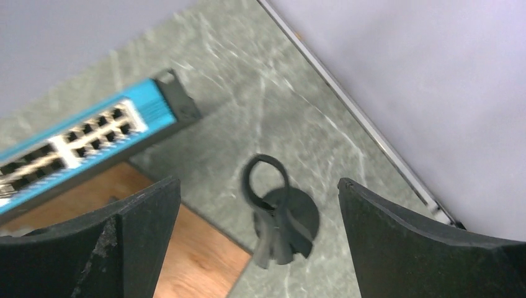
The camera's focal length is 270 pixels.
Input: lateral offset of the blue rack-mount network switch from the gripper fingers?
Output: Left by 17.4 cm
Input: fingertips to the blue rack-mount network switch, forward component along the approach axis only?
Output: Approx. 5.8 cm
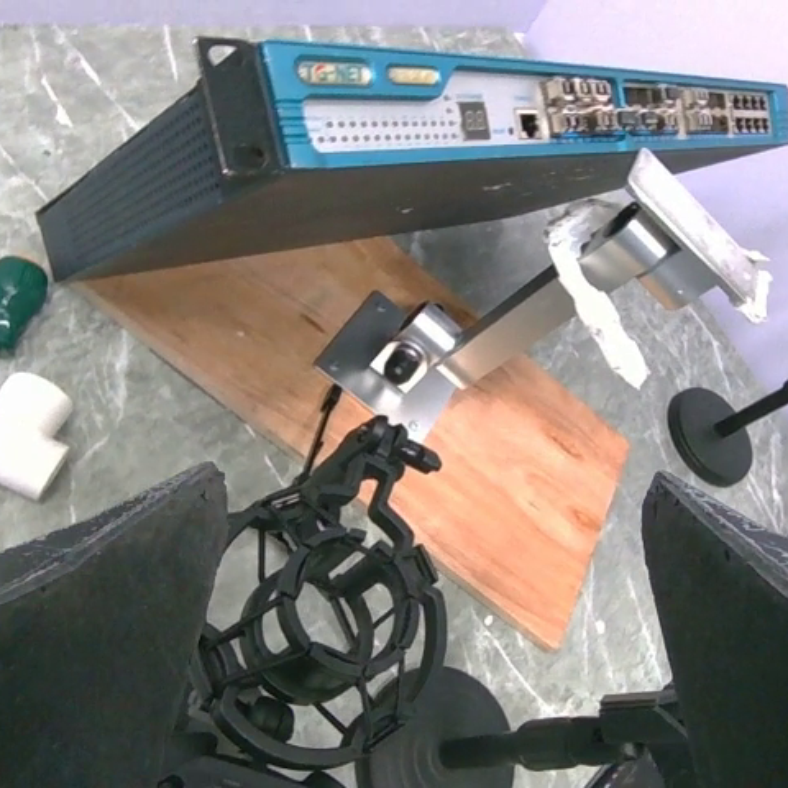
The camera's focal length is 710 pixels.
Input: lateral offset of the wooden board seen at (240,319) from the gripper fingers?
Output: Left by 15.6 cm
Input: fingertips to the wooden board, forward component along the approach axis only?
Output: Approx. 28.3 cm
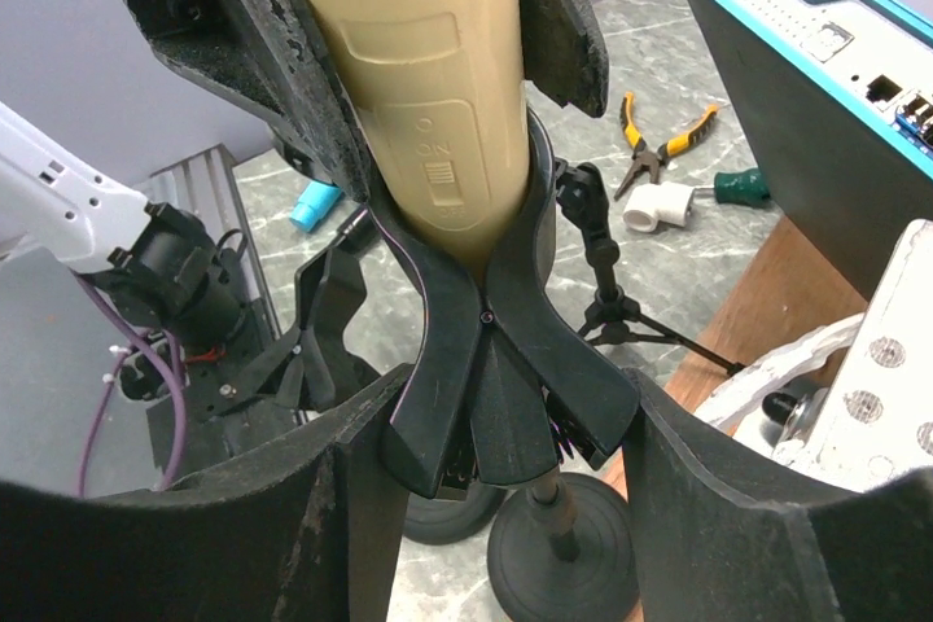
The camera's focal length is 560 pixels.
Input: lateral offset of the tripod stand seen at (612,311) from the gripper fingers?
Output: Right by 6.0 cm
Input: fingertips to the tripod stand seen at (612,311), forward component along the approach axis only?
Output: Approx. 19.5 cm
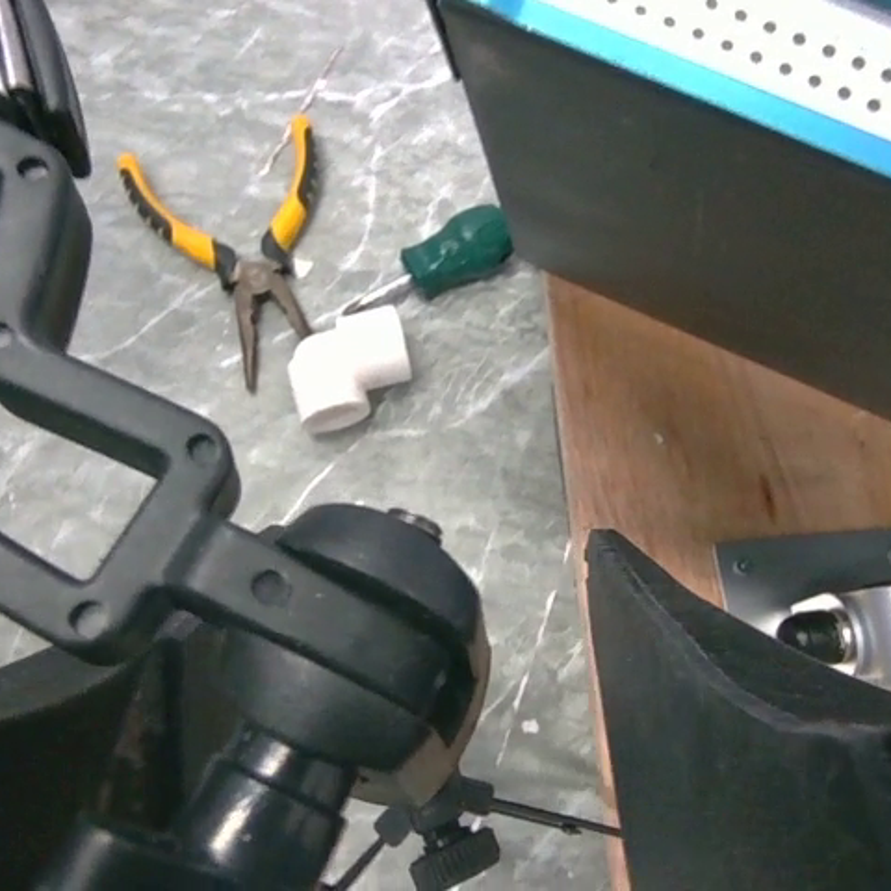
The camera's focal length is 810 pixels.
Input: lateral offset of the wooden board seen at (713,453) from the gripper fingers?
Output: Right by 12.4 cm
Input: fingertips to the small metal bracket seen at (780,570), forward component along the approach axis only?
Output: Approx. 11.1 cm
